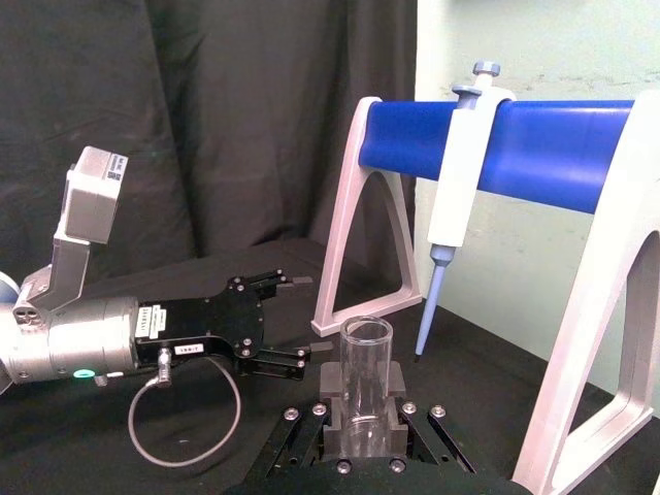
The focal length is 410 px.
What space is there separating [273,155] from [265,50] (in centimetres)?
18.0

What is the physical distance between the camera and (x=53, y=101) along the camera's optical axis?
1.843 feet

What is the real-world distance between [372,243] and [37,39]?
697 millimetres

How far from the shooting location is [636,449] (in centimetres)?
33.4

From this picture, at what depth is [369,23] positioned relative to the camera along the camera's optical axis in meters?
0.751

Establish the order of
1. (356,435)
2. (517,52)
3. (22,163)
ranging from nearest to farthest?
(356,435)
(22,163)
(517,52)

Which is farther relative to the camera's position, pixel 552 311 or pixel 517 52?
pixel 552 311

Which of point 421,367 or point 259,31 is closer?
point 421,367

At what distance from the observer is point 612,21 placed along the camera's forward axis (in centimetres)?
55.8

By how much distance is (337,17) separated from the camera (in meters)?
0.735

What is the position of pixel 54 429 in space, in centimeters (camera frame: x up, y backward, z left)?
(-16.8, -37.1, 25.4)

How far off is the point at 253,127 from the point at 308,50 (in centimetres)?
17.3

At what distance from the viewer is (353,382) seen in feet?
0.466

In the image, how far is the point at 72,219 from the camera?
0.221 m

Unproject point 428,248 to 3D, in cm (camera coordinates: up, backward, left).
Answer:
(0.1, -93.0, -22.7)

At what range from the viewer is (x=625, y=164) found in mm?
227

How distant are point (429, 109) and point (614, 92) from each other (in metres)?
0.392

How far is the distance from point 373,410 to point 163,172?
632 millimetres

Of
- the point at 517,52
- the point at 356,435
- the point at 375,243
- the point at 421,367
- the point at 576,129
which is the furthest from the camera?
the point at 375,243

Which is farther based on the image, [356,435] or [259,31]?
[259,31]

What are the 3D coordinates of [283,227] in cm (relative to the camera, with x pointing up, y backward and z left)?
(4.3, -82.8, 9.4)

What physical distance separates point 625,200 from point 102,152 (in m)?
0.298

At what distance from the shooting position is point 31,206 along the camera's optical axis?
0.592 metres
